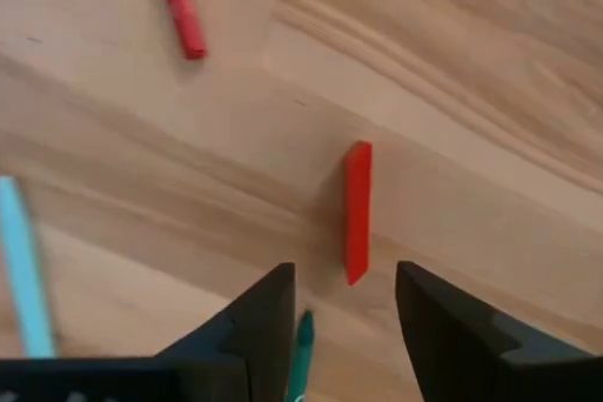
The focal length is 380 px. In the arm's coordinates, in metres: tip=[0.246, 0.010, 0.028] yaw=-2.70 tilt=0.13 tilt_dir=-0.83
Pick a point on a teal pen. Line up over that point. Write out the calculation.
Teal pen: at (301, 353)
Going straight down, the gripper lands at: (345, 238)
Offset right in the image ≈ -0.017 m
Offset up in the image ≈ -0.050 m
Image right, in the arm's axes = (cos(yaw), sin(yaw)) = (cos(-2.70), sin(-2.70)) = (-0.904, -0.427)
Image up, in the arm's axes = (-sin(yaw), cos(yaw)) = (0.427, -0.904)
Move = offset right · image right + offset up · image up = -0.017 · (-0.904, -0.427) + (-0.050) · (0.427, -0.904) = (-0.006, 0.052) m
Goal = tip + move = (0.246, 0.010) + (-0.006, 0.052) = (0.240, 0.062) m
Distance to move = √((-0.006)² + 0.052²) = 0.052 m
Lined up already (within 0.02 m)? 0.052 ≥ 0.02, so no
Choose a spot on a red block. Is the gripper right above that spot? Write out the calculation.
Red block: at (359, 212)
Going straight down, the gripper lands at: (345, 238)
Offset right in the image ≈ 0.005 m
Offset up in the image ≈ 0.010 m
Image right, in the arm's axes = (cos(yaw), sin(yaw)) = (cos(-2.70), sin(-2.70)) = (-0.904, -0.427)
Image up, in the arm's axes = (-sin(yaw), cos(yaw)) = (0.427, -0.904)
Move = offset right · image right + offset up · image up = 0.005 · (-0.904, -0.427) + 0.010 · (0.427, -0.904) = (0.000, -0.011) m
Goal = tip + move = (0.246, 0.010) + (0.000, -0.011) = (0.246, -0.001) m
Distance to move = √(0.000² + (-0.011)²) = 0.011 m
Lined up (within 0.02 m)? 0.011 < 0.02, so yes
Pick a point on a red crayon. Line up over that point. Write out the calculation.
Red crayon: at (186, 28)
Going straight down, the gripper lands at: (345, 238)
Offset right in the image ≈ -0.056 m
Offset up in the image ≈ 0.074 m
Image right, in the arm's axes = (cos(yaw), sin(yaw)) = (cos(-2.70), sin(-2.70)) = (-0.904, -0.427)
Image up, in the arm's axes = (-sin(yaw), cos(yaw)) = (0.427, -0.904)
Move = offset right · image right + offset up · image up = -0.056 · (-0.904, -0.427) + 0.074 · (0.427, -0.904) = (0.082, -0.043) m
Goal = tip + move = (0.246, 0.010) + (0.082, -0.043) = (0.328, -0.033) m
Distance to move = √(0.082² + (-0.043)²) = 0.093 m
Lined up already (within 0.02 m)? 0.093 ≥ 0.02, so no
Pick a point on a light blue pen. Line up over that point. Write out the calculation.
Light blue pen: at (21, 270)
Going straight down, the gripper lands at: (345, 238)
Offset right in the image ≈ -0.125 m
Offset up in the image ≈ -0.013 m
Image right, in the arm's axes = (cos(yaw), sin(yaw)) = (cos(-2.70), sin(-2.70)) = (-0.904, -0.427)
Image up, in the arm's axes = (-sin(yaw), cos(yaw)) = (0.427, -0.904)
Move = offset right · image right + offset up · image up = -0.125 · (-0.904, -0.427) + (-0.013) · (0.427, -0.904) = (0.107, 0.065) m
Goal = tip + move = (0.246, 0.010) + (0.107, 0.065) = (0.353, 0.075) m
Distance to move = √(0.107² + 0.065²) = 0.125 m
Lined up already (within 0.02 m)? 0.125 ≥ 0.02, so no
